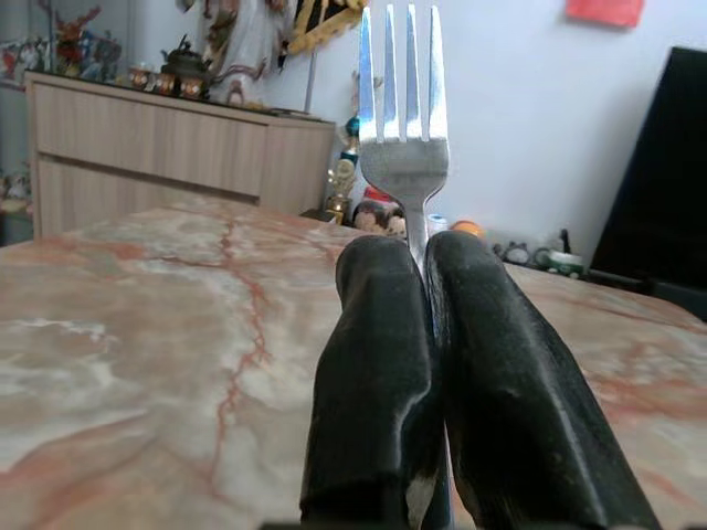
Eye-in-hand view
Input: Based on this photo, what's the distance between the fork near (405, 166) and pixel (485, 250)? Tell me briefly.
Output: My estimate is 1.5 inches.
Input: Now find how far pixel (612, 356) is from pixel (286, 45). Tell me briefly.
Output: Somewhere around 49.3 inches.
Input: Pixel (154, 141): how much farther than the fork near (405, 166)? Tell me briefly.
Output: Pixel (154, 141) is 32.4 inches farther back.
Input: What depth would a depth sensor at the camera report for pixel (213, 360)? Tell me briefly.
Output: The camera is 13.0 inches from pixel (213, 360).
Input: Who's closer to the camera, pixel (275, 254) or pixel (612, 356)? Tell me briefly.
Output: It looks like pixel (612, 356) is nearer.
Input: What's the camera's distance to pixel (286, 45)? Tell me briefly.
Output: Looks like 53.0 inches.
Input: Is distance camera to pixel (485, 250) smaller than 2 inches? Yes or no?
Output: No.
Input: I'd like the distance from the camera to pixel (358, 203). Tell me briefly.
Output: The camera is 58.0 inches from pixel (358, 203).
